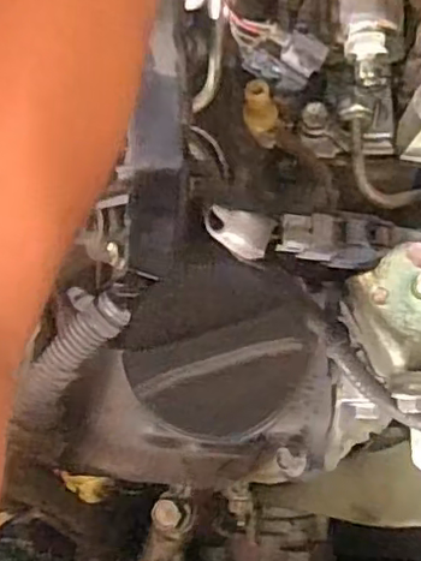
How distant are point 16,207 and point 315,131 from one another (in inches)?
8.14

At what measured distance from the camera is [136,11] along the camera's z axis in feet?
0.84

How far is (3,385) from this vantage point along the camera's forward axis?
0.686 feet

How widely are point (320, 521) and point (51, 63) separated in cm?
32.6

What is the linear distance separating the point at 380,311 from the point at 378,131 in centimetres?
16.3

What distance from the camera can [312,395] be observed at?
0.31m

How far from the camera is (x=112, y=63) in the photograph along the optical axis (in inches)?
9.54

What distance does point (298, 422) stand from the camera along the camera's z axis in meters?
0.31

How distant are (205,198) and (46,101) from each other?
0.391ft

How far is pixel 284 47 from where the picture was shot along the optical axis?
1.101ft

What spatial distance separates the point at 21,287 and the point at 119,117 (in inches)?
2.89

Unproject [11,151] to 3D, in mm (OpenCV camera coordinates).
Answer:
(-52, -32, 208)

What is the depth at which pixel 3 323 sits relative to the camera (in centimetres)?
20.7

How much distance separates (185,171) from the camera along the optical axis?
331 millimetres

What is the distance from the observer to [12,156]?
0.21 metres

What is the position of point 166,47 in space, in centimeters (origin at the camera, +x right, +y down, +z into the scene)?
(-1.7, -9.5, 33.1)

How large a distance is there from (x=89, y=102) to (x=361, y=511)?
0.695 feet

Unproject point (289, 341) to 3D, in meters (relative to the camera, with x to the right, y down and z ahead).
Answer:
(0.023, 0.018, 0.211)
